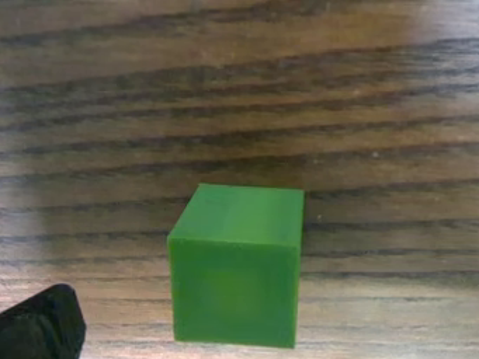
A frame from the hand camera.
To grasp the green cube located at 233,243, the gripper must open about 1.0 inches.
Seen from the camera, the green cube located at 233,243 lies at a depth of 3.5 inches.
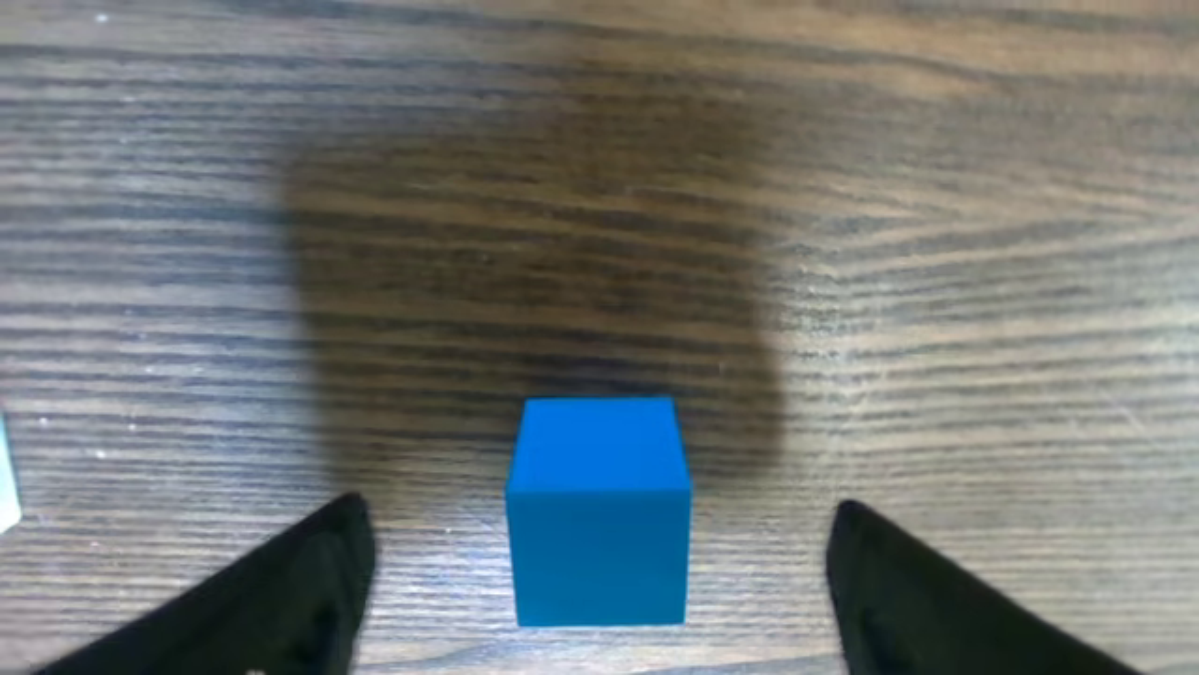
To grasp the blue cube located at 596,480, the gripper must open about 1.0 inches.
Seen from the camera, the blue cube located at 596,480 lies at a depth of 3.3 inches.
